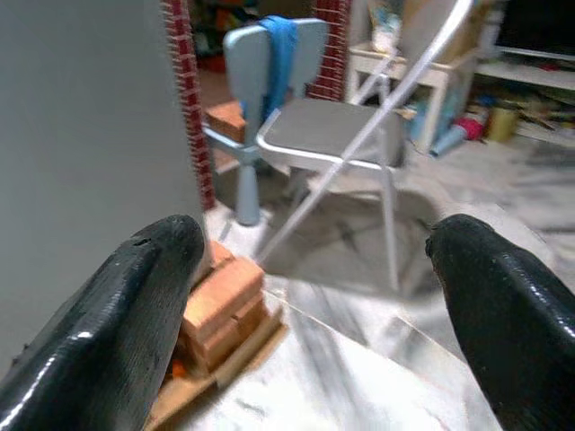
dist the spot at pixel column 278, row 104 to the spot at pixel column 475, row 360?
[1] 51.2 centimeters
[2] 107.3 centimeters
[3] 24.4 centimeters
2
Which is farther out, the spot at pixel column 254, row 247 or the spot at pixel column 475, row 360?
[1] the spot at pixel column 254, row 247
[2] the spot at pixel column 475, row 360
1
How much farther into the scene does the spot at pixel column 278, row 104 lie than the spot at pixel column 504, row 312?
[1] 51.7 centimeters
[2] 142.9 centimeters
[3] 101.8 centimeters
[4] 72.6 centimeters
3
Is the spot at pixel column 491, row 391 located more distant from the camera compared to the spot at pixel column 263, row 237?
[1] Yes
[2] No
2
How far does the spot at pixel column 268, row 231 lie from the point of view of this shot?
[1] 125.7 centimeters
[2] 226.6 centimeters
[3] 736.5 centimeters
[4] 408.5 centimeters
1
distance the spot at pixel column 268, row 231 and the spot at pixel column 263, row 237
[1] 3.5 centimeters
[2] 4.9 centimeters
1
